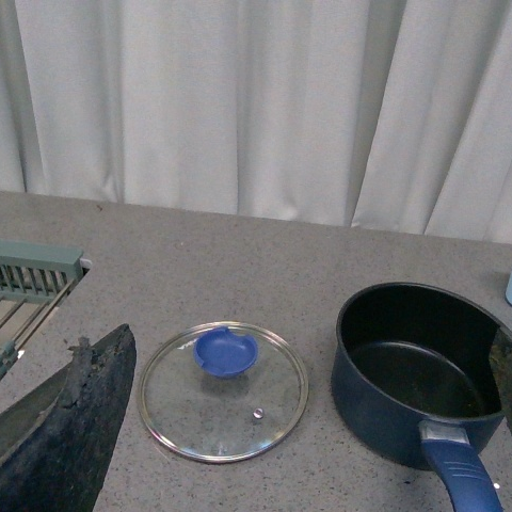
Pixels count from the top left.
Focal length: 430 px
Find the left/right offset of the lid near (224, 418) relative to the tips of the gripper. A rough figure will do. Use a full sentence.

The side offset from the fingertips to the lid near (224, 418) works out to 5 centimetres to the left.

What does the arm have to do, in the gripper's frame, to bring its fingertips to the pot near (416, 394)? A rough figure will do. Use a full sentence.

The end effector reaches the pot near (416, 394) with its fingertips after moving 14 centimetres to the right, 26 centimetres down and 23 centimetres forward.

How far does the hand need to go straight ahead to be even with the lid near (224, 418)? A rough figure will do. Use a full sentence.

Projected onto the approach axis, the distance from the fingertips to the lid near (224, 418) comes to 19 centimetres.

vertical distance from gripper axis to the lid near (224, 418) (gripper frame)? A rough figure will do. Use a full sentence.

The up/down move of the end effector in its own frame that lines it up with the lid near (224, 418) is 26 centimetres down.

